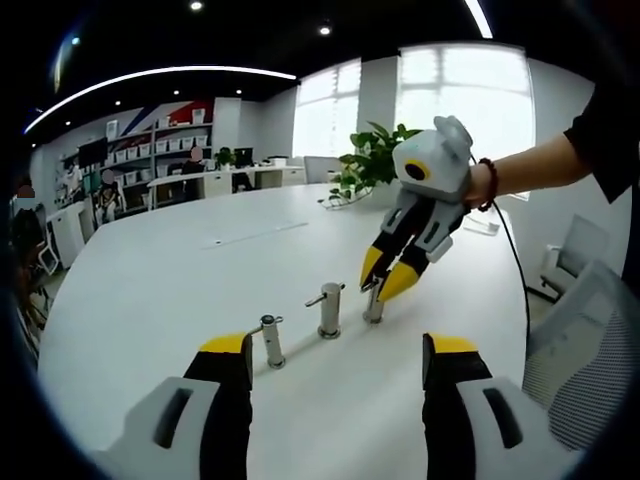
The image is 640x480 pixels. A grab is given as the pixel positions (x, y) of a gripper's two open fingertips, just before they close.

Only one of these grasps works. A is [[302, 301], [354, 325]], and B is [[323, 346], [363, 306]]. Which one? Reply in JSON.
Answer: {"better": "A", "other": "slips"}

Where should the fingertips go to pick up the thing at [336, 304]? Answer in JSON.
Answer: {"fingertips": [[312, 309], [345, 316]]}

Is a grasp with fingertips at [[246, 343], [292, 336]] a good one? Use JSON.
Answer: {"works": true}

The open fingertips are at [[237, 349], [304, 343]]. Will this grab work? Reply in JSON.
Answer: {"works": true}

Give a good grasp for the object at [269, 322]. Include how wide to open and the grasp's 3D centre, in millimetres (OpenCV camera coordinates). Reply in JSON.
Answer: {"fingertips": [[237, 339], [305, 346]], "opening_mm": 64, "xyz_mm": [-57, 91, 171]}

